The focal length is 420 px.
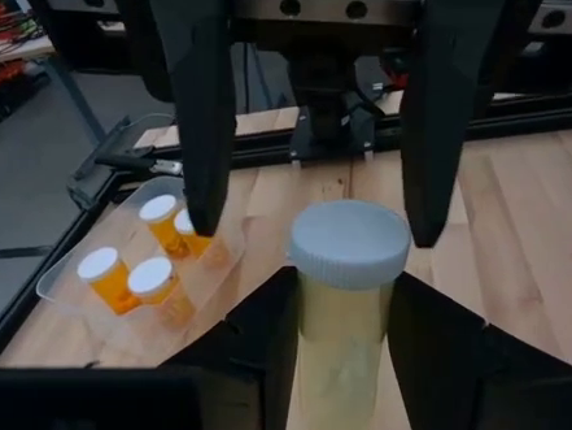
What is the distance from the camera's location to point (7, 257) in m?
2.23

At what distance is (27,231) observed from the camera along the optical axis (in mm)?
2383

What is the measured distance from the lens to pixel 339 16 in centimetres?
12.7

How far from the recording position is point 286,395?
8.4 centimetres

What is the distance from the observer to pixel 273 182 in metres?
0.62

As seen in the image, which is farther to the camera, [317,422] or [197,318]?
[197,318]

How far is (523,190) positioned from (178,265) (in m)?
0.42

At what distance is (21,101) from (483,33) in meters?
4.88

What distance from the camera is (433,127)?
89mm

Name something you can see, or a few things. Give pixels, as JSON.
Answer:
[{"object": "clear tray", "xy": [62, 278]}]

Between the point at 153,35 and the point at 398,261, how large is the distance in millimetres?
95

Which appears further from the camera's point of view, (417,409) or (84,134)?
(84,134)

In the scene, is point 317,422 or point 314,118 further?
point 314,118

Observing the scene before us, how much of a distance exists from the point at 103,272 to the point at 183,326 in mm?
101

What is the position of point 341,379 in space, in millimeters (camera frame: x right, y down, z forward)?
(15, 43, 108)

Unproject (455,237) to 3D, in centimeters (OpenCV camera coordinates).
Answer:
(18.5, 2.4, 44.6)

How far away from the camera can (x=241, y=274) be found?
1.597ft

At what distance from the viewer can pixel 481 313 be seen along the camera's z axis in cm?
36.8
